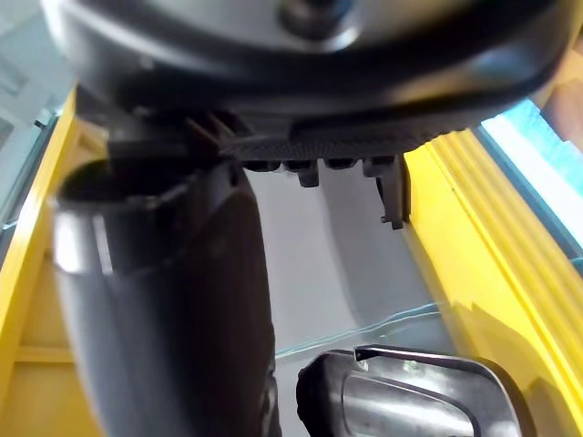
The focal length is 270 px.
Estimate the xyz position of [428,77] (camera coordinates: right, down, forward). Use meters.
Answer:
(0.025, -0.028, 0.052)

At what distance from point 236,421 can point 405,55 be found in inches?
3.48

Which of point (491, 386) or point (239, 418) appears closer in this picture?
point (239, 418)

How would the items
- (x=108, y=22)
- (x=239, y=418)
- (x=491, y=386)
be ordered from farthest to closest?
1. (x=491, y=386)
2. (x=239, y=418)
3. (x=108, y=22)

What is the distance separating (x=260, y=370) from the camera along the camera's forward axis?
2.98 inches

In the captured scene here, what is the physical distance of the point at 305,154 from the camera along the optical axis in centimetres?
7.3

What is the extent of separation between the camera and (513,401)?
186 mm

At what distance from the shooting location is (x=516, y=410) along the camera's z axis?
185 mm

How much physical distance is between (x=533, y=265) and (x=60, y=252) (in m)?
0.243

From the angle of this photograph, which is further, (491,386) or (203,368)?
(491,386)

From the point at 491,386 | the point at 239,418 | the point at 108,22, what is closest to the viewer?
the point at 108,22

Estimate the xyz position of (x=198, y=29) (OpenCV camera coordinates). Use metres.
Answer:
(-0.017, -0.034, 0.046)

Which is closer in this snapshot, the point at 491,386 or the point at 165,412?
the point at 165,412

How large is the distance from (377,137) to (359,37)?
24mm

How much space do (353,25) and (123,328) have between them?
0.068 m

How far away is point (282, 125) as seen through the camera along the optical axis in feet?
0.194

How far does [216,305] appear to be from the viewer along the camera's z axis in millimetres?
59

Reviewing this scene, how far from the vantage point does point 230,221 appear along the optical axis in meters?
0.061

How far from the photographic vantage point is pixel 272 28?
46 mm

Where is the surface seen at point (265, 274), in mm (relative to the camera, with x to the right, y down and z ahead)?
(-9, 14, 81)

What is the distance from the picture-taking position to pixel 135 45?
4.7 centimetres

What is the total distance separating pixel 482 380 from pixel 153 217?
0.800 feet

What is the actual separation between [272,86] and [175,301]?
45mm
